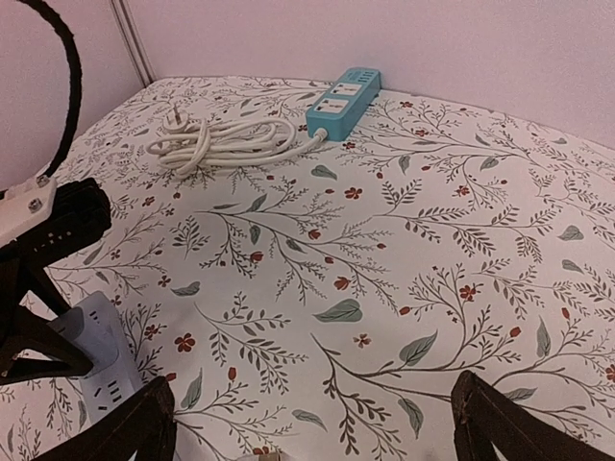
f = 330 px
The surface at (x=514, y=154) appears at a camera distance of 32 cm.
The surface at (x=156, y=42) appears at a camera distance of 61 cm.
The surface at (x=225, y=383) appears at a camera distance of 20 cm.
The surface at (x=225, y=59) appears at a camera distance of 57 cm.
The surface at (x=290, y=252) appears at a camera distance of 28 cm.
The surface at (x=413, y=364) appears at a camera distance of 20 cm.
